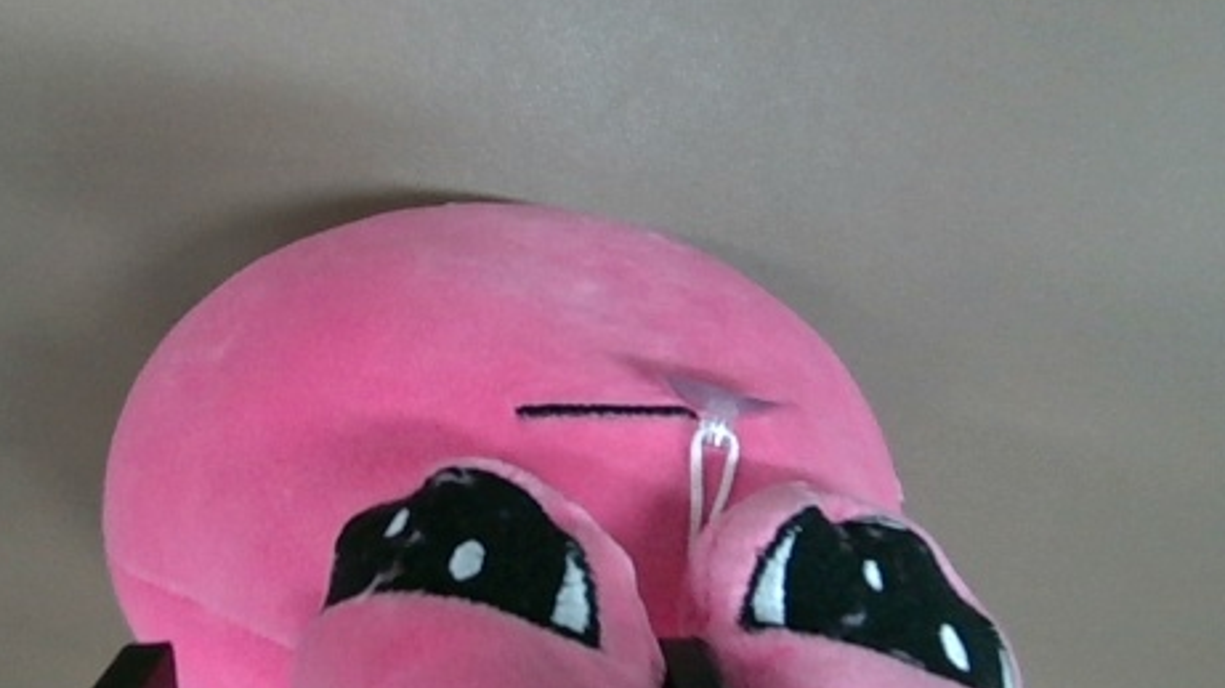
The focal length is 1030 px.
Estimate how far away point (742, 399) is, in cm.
23.0
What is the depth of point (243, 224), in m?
0.285
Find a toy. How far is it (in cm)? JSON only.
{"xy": [415, 529], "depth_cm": 15.5}
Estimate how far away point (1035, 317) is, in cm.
31.5
